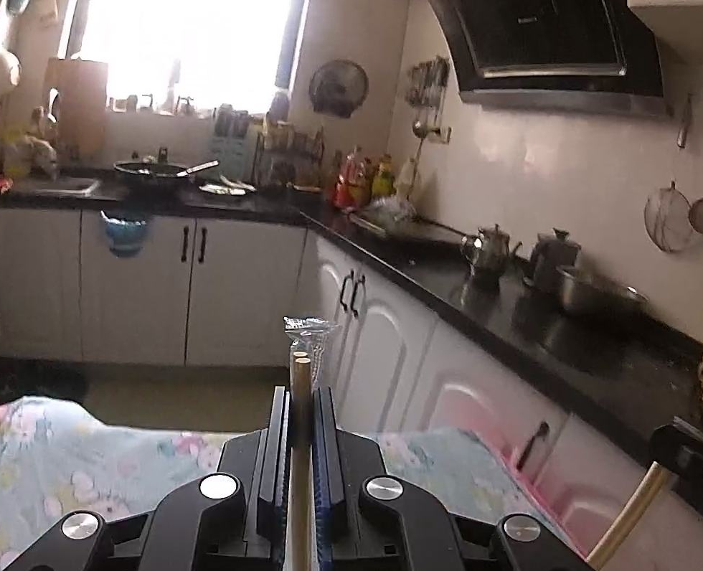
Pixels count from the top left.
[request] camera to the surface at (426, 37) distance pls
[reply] Around 1.918 m.
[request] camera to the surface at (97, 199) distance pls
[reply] Around 1.271 m.
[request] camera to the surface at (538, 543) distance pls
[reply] Around 0.062 m.
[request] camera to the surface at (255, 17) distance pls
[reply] Around 1.855 m.
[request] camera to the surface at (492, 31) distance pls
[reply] Around 1.262 m.
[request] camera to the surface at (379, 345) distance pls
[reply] Around 1.153 m.
